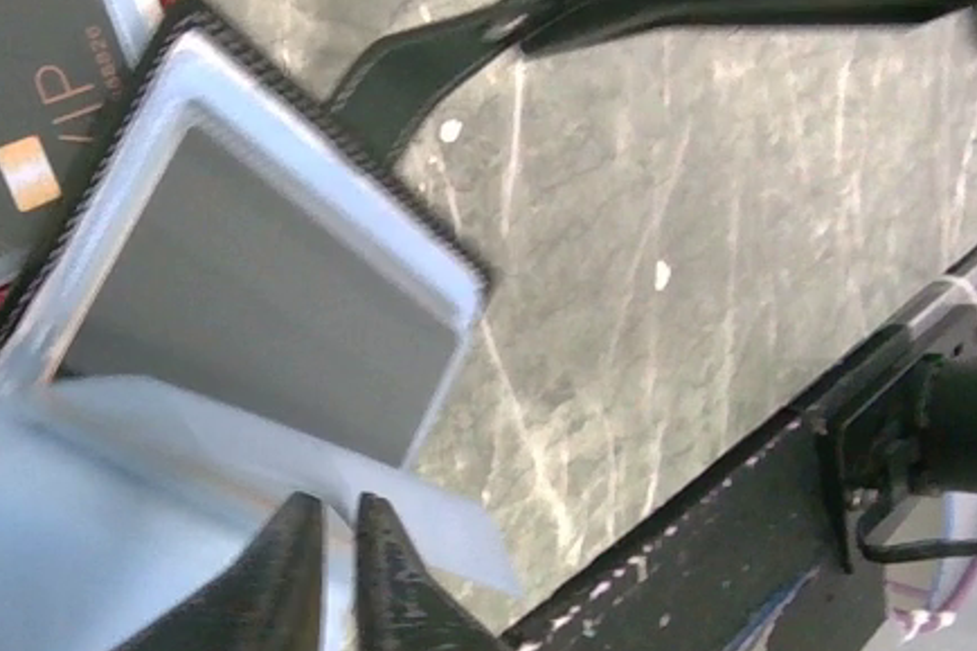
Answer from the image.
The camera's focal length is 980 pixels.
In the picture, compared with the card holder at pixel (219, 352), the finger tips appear lower.
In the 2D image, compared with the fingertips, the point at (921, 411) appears higher.
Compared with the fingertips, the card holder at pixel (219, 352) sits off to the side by 27 millimeters left.
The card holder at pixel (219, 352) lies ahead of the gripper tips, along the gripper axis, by 50 millimeters.
